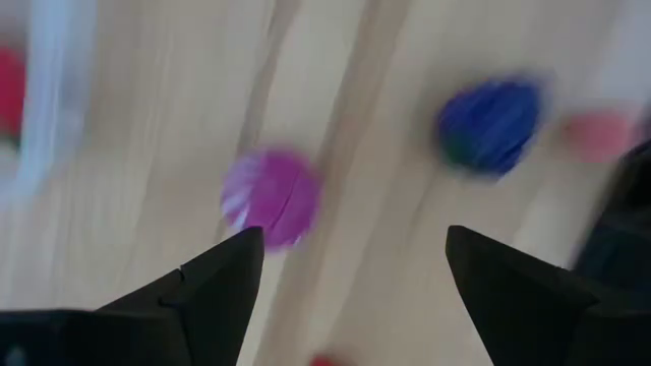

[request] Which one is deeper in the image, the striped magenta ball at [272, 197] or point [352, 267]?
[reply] point [352, 267]
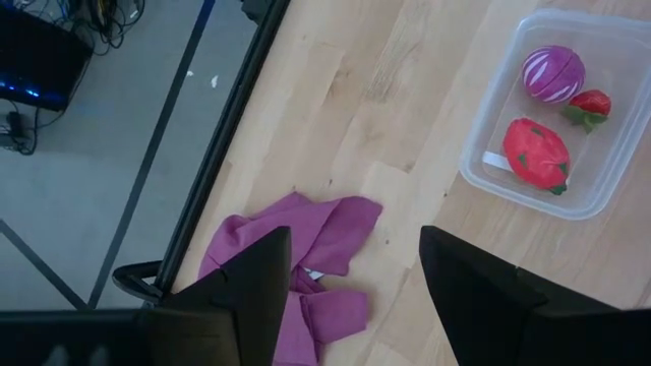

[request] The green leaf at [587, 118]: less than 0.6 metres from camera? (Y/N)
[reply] Y
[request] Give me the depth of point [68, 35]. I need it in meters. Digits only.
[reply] 1.906
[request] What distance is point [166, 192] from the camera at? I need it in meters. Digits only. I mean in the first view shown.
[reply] 0.200
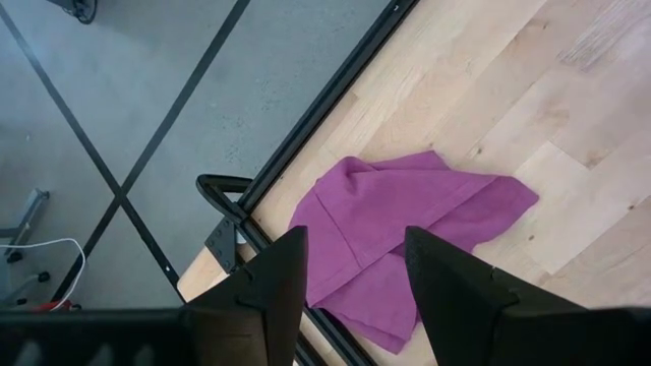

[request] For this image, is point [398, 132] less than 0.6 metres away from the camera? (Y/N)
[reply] Y
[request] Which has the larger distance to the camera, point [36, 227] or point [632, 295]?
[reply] point [36, 227]
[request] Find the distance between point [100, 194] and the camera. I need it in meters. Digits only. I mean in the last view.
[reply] 1.979
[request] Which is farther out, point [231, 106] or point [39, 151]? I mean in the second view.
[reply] point [39, 151]
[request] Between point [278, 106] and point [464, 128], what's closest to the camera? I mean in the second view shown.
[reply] point [464, 128]
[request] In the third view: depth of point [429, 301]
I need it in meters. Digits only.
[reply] 0.086
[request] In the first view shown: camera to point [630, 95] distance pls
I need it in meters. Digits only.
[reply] 0.194
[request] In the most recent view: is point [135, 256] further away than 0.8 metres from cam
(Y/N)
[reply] Y
